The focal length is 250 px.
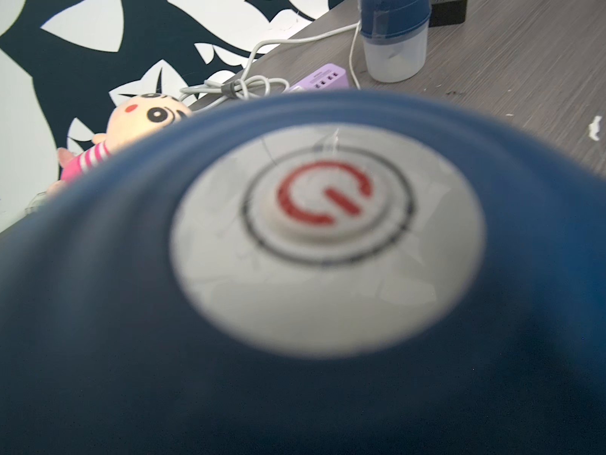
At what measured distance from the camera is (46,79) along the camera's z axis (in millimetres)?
424

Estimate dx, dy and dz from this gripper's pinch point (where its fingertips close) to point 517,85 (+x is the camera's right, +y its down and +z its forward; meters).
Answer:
(0.242, -0.205, 0.170)

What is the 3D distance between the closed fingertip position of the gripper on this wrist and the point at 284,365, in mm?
24

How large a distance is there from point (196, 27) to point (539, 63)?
563 mm

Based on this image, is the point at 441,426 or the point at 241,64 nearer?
the point at 441,426

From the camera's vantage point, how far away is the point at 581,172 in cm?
19.8

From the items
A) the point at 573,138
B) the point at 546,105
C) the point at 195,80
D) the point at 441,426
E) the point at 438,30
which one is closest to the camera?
the point at 441,426

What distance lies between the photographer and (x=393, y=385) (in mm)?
72

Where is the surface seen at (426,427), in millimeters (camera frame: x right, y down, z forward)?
(36, 54, 71)

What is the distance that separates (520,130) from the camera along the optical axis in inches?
8.72

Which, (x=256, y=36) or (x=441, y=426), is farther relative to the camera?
(x=256, y=36)

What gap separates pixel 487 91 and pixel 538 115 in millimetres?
65

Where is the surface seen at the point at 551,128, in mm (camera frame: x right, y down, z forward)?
(248, -92, 223)

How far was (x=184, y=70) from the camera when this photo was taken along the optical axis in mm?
516

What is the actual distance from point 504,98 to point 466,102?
0.04 meters

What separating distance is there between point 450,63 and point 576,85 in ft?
0.48

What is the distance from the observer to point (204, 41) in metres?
0.51

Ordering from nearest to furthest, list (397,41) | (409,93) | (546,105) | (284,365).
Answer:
1. (284,365)
2. (546,105)
3. (397,41)
4. (409,93)

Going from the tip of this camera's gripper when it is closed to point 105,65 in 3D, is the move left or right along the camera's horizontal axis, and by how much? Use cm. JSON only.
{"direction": "left", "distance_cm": 33.3}

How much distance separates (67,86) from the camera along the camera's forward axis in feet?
1.44

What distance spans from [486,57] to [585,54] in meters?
0.10

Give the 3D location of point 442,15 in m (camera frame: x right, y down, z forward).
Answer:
(0.225, -0.321, 0.375)

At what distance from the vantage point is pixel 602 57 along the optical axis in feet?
0.81

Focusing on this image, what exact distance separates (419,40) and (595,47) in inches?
8.23

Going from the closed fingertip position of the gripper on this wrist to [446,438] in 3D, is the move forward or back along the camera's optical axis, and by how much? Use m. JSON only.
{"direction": "back", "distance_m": 0.025}

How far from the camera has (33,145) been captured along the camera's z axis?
17.62 inches
